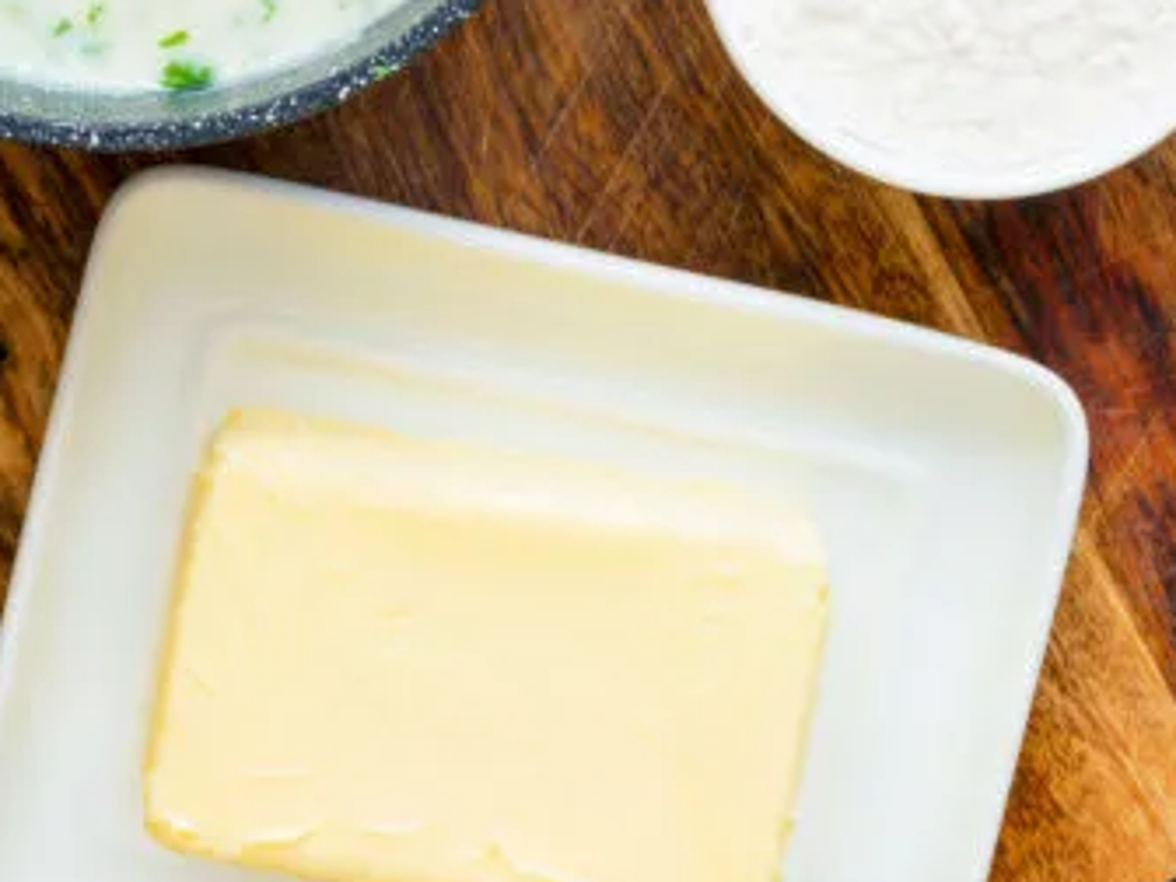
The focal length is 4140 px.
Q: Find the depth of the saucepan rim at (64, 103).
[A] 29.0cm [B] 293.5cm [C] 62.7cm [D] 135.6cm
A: [C] 62.7cm
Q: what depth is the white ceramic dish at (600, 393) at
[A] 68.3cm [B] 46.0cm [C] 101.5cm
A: [A] 68.3cm
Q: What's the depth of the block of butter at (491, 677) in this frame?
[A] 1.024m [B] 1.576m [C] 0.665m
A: [C] 0.665m
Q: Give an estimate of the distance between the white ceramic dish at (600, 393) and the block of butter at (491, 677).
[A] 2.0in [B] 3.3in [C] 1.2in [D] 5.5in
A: [A] 2.0in
